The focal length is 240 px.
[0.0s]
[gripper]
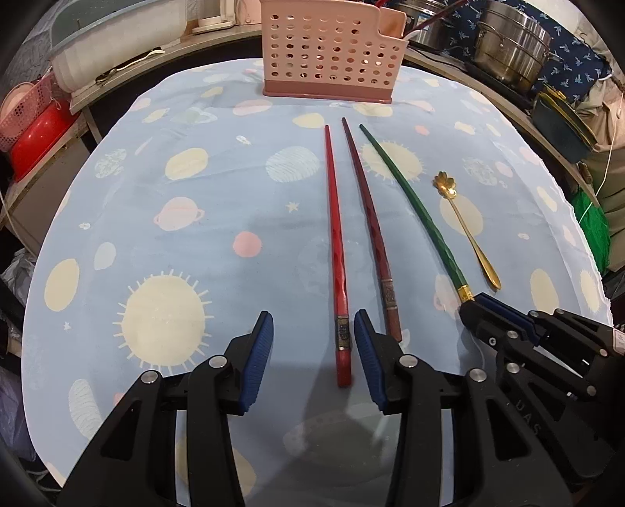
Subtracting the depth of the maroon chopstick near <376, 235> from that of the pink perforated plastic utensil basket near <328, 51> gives 5 centimetres.
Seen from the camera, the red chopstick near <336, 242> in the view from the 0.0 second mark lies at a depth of 16 centimetres.
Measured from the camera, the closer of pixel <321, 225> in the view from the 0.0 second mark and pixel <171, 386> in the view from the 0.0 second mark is pixel <171, 386> in the view from the 0.0 second mark.
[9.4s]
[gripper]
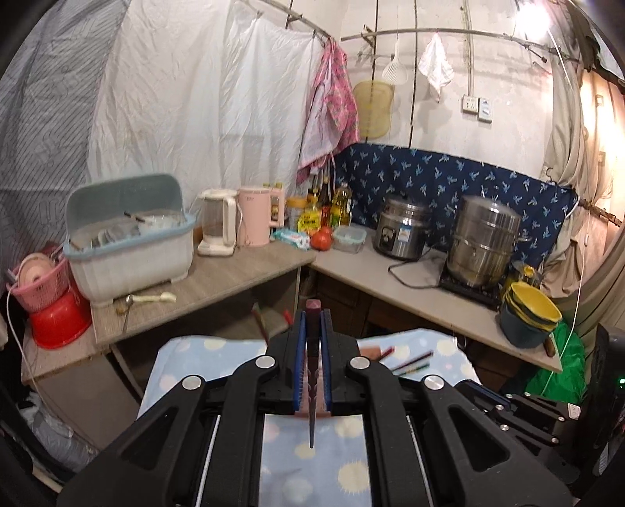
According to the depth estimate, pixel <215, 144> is 82 centimetres from the camera.
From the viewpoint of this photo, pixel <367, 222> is 148 centimetres away.
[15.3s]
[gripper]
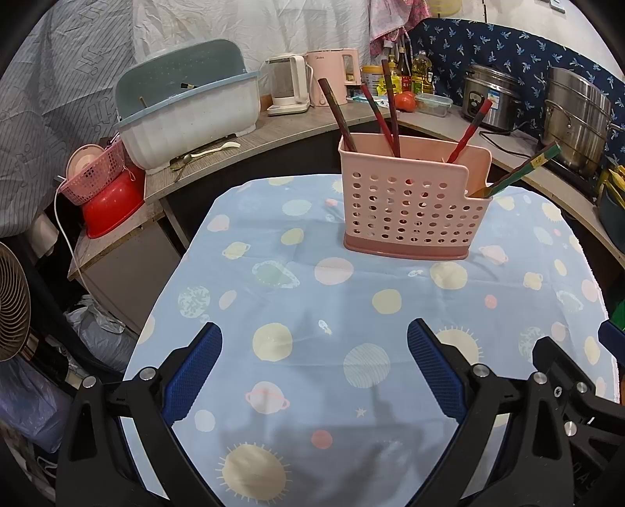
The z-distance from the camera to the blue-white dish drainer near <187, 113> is 45 centimetres.
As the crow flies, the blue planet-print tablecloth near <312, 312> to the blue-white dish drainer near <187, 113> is 53 centimetres.
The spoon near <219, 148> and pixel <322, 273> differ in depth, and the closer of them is pixel <322, 273>.
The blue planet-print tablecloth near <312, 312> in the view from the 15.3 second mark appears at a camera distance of 27 centimetres.
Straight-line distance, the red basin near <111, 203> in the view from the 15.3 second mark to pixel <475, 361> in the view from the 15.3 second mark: 84 centimetres.
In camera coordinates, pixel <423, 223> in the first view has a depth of 18 centimetres.
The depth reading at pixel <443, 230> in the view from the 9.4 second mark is 116 centimetres.
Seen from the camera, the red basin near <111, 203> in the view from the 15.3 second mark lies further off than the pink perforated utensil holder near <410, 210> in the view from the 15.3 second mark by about 23 centimetres.
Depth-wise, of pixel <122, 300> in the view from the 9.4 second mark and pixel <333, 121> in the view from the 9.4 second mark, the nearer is pixel <122, 300> in the view from the 9.4 second mark.
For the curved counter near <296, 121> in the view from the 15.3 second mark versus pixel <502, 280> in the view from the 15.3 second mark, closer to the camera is pixel <502, 280> in the view from the 15.3 second mark.
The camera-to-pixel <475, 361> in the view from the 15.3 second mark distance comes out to 20 centimetres.
